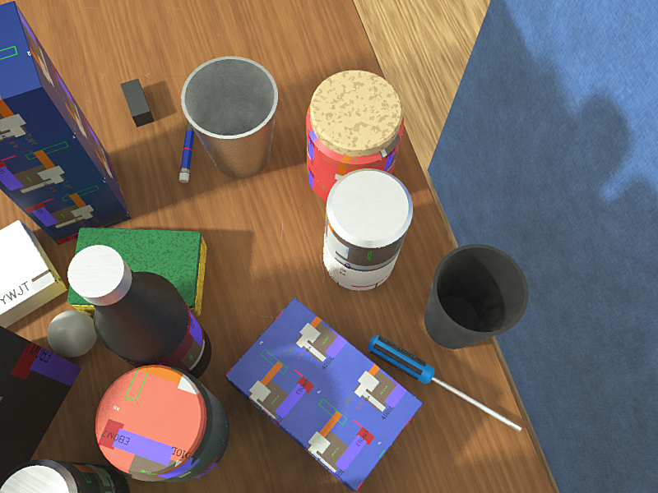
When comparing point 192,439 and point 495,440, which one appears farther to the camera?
point 495,440

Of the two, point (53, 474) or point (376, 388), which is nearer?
point (53, 474)

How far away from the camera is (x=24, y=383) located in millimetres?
473

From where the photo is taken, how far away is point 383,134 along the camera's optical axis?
0.52m

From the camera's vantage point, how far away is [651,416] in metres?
0.89

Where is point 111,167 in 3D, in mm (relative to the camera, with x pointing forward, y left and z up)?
(615, 207, 75)

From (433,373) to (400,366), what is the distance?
2.9cm

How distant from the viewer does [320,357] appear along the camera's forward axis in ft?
1.68

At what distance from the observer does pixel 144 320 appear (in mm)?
404

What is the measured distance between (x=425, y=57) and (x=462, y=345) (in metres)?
1.24

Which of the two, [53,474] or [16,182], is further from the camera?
[16,182]

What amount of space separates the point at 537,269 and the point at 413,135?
0.57 metres

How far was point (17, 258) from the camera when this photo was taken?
0.56 meters

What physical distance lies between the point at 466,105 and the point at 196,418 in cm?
92.6

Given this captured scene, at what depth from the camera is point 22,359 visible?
1.498ft

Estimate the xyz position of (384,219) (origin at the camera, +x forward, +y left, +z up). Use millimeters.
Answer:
(486, -42, 20)

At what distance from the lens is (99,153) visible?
22.15 inches
